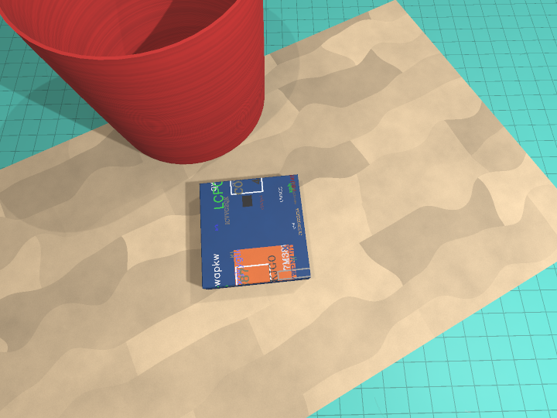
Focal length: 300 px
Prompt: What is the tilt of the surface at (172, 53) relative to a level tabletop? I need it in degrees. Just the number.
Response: 90

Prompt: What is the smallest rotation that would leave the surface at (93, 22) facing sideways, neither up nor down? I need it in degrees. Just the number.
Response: 2

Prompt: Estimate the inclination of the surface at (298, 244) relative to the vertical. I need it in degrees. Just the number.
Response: 90

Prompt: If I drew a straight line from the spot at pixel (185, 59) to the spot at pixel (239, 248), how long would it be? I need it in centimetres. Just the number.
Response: 16

